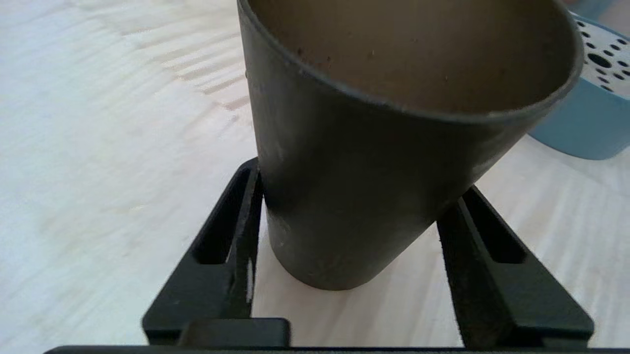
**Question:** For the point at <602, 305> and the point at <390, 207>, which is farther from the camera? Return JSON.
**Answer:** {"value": "point at <602, 305>"}

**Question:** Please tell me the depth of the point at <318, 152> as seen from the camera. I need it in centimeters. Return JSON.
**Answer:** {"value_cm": 7.3}

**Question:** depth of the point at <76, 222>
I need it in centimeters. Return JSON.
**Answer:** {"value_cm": 15.5}

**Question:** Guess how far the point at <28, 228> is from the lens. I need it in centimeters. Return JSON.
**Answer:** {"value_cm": 15.0}

